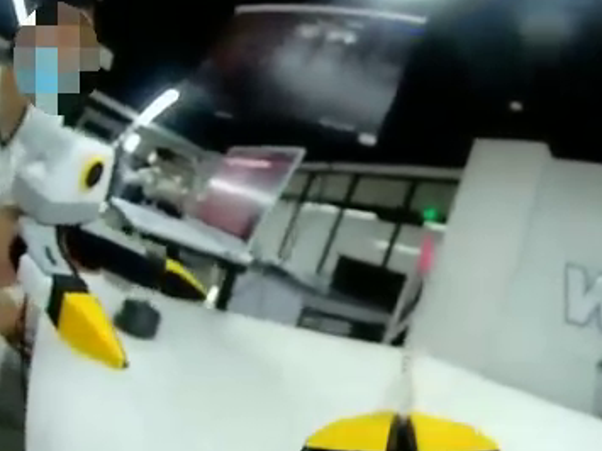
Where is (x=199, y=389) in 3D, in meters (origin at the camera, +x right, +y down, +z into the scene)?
(-0.096, 0.139, 0.282)

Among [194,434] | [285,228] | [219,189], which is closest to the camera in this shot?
[194,434]

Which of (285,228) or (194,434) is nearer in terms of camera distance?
(194,434)

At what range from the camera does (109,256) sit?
30.6cm

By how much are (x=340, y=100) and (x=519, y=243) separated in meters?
2.025

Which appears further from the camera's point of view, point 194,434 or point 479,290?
point 479,290

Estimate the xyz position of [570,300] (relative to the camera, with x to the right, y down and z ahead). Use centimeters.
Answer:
(161.7, 45.7, 168.1)

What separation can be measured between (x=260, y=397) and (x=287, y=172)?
1.194 ft

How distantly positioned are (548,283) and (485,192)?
830mm

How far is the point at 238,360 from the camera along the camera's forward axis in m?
0.401

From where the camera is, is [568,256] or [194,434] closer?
[194,434]

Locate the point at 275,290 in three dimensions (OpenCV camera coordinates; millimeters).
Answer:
(-144, 350, 1920)

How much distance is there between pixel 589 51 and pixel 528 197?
112.5 cm

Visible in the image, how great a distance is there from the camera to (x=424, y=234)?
2980 mm

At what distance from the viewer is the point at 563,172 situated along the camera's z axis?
6.582ft

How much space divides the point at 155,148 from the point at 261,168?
15.627 feet

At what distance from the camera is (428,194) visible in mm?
3133

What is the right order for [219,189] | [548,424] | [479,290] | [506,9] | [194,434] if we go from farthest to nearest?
[479,290] → [506,9] → [219,189] → [548,424] → [194,434]

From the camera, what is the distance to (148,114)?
479.8 cm

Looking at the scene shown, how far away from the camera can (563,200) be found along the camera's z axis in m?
1.945

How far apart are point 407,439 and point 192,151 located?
16.442 feet

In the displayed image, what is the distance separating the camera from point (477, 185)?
7.876 ft

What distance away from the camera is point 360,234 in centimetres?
345.0
